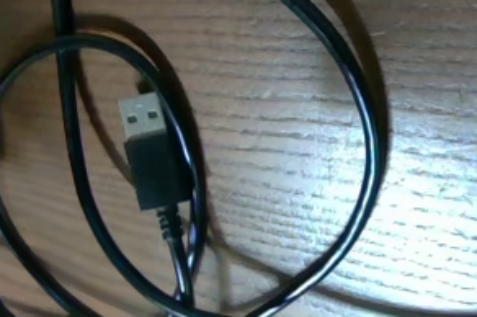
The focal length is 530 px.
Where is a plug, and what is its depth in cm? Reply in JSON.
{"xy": [162, 178], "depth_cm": 15.6}
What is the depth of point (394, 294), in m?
0.15
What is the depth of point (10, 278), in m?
0.22
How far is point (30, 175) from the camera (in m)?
0.19
